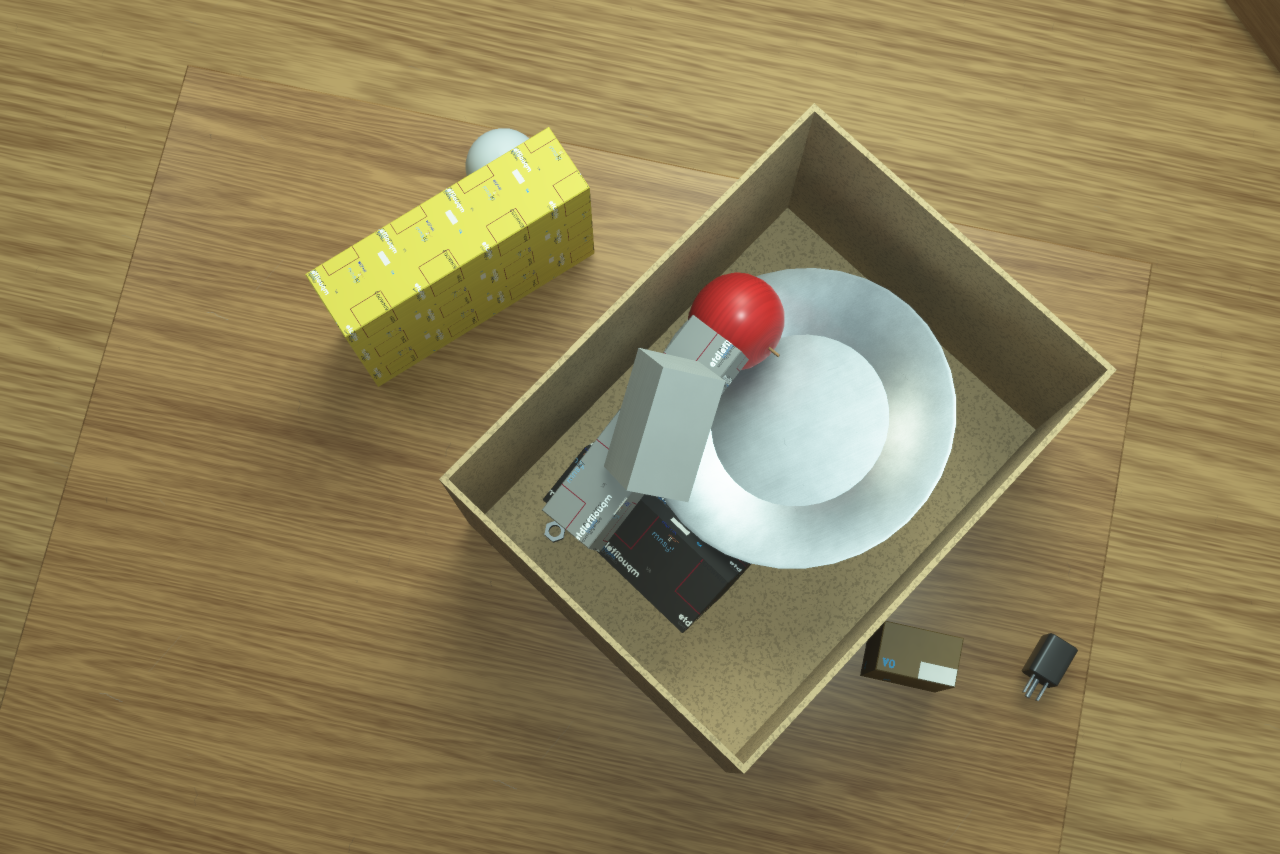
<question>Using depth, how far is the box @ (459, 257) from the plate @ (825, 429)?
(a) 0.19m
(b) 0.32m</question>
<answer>b</answer>
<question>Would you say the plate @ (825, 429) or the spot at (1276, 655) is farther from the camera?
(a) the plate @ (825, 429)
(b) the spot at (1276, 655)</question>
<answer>b</answer>
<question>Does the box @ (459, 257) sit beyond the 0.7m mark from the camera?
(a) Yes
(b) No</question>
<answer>a</answer>
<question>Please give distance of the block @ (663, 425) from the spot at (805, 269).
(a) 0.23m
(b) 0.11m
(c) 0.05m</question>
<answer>a</answer>
